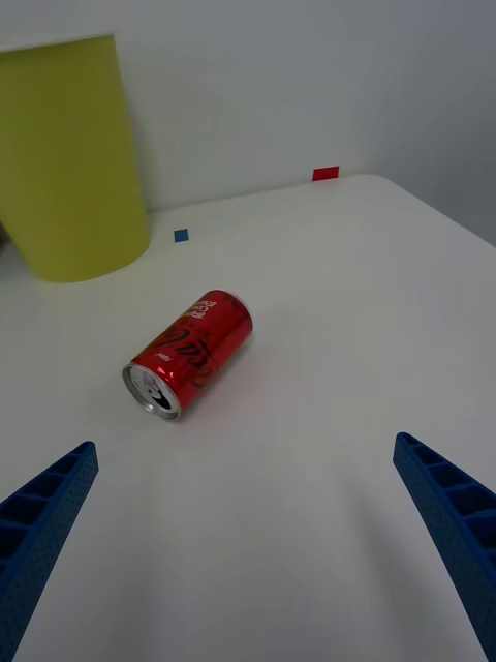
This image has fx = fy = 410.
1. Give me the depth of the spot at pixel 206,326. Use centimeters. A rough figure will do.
30 cm
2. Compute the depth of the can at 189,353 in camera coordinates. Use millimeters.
287 mm
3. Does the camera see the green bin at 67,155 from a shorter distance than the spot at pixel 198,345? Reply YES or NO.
NO
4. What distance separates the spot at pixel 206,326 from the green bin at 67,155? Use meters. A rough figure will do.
0.24 m
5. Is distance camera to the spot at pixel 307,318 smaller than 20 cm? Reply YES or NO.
NO
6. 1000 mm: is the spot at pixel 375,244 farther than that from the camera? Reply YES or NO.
NO
